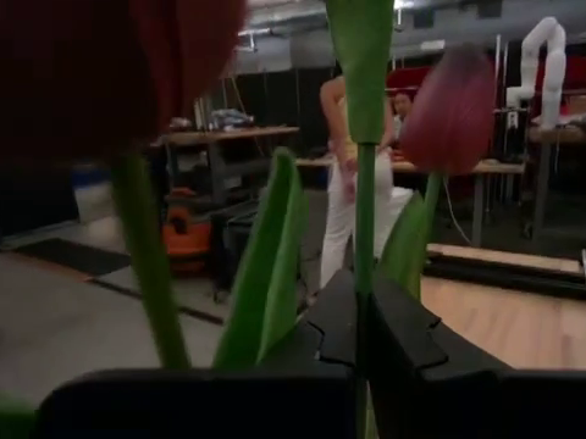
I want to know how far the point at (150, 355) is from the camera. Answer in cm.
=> 199.3 cm, roughly.
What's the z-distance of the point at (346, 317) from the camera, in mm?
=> Close to 75 mm.
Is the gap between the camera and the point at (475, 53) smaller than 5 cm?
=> Nope.
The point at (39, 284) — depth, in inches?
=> I'd say 117.2 in.
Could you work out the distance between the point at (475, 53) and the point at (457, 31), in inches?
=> About 186.5 in apart.
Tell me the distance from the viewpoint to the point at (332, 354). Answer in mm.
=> That's 62 mm.
